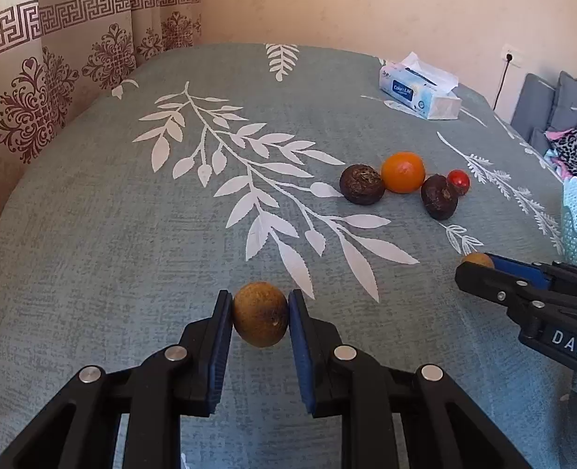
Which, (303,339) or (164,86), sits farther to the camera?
(164,86)

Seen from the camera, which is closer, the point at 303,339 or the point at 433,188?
the point at 303,339

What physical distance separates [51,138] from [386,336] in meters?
0.394

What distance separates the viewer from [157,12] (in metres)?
0.448

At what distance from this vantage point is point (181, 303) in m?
0.152

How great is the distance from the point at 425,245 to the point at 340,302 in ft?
0.307

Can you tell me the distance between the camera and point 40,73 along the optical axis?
0.620 feet

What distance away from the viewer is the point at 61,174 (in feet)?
0.622

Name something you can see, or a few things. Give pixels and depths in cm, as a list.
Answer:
- brown round fruit (261, 314): 10.9 cm

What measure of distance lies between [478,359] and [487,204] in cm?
18.8

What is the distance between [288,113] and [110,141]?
0.205 meters

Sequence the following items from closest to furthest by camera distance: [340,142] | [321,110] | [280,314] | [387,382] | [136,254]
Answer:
[387,382] → [280,314] → [136,254] → [340,142] → [321,110]

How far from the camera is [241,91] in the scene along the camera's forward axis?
14.01 inches

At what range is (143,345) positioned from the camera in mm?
130

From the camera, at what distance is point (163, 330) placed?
0.139m

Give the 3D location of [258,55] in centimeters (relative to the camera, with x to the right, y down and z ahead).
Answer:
(-4.8, -33.0, 45.6)

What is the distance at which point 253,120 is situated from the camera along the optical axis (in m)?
0.304

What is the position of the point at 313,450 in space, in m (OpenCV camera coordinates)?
(0.015, 0.103, 0.109)
